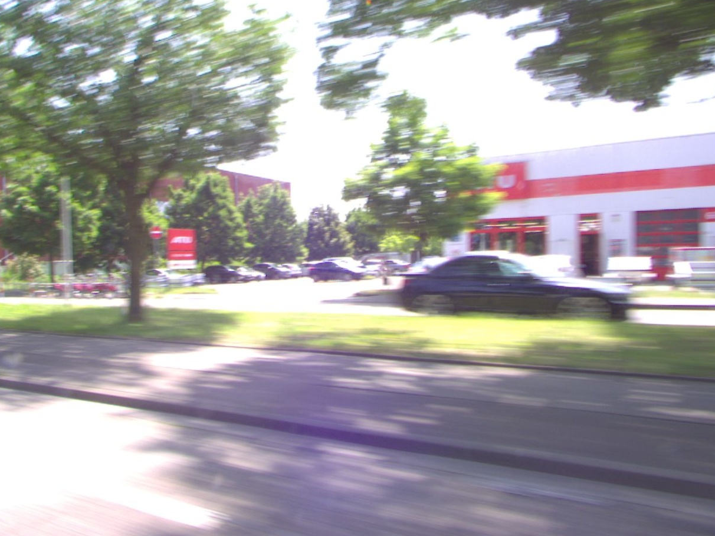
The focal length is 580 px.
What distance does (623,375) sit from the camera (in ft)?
23.1

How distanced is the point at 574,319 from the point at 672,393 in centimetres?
485

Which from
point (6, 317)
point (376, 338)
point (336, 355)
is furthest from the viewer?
point (6, 317)

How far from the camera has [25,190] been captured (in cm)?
3089

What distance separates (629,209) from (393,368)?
27785 mm

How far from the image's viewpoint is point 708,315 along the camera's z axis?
14.7 m

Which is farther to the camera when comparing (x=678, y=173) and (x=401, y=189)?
(x=678, y=173)

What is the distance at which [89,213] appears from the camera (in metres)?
33.4

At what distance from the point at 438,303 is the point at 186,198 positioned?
40.0 m

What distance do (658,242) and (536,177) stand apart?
687 centimetres

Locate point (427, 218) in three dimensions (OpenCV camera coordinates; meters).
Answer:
(2.47, -1.70, 21.17)

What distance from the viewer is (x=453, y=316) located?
468 inches

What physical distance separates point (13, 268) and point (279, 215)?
25.4 m

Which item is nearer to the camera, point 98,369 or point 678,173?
point 98,369

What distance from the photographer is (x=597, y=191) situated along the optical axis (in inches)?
1271

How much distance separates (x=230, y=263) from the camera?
53.4 metres

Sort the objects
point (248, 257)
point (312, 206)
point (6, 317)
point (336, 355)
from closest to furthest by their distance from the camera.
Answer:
point (336, 355) < point (6, 317) < point (248, 257) < point (312, 206)

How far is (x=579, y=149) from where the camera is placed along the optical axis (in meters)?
32.6

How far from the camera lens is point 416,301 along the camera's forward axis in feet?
41.5

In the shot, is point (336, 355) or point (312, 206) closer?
point (336, 355)

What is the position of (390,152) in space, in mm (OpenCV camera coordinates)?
(1255, -4337, 22880)

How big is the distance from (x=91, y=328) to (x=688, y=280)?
17867mm

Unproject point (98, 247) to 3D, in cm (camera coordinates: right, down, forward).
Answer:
(-1836, -137, 3943)
